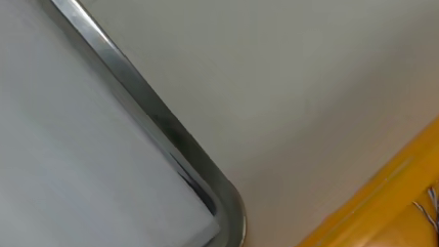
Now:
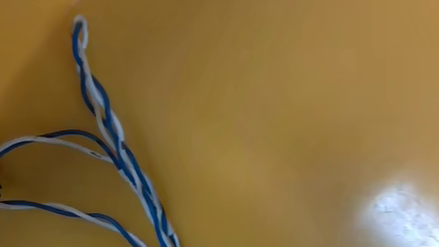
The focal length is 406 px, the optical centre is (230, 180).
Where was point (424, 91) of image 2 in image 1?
out of view
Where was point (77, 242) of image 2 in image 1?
[408, 214]
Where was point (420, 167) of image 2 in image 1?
out of view
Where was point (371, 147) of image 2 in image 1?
out of view
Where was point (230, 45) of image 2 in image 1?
out of view
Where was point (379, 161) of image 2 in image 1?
out of view
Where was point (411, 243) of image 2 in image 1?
out of view
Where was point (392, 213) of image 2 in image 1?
out of view
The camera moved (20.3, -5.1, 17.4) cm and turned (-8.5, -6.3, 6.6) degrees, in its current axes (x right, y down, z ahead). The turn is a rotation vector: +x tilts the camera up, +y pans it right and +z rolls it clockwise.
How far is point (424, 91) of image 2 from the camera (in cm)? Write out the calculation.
Same point in image 1: out of view, so can't triangulate
Estimated depth ≈ 10.3 cm
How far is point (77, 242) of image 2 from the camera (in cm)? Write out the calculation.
Same point in image 1: (408, 214)
Lens distortion: small
Corrected for the turn = (408, 214) rotated by (8.5, 6.3, -6.6) degrees = (464, 129)
Shift in x = 464 - 77 = 387 px
Pixels from centre = 464 - 230 = 234 px
Depth = (focal length * move right - pixels from centre * move ahead) / shift = (406 * 20.3 - 234 * 17.4) / 387 = (8241.8 - 4071.6) / 387 = 4170.2 / 387 = 10.8 cm
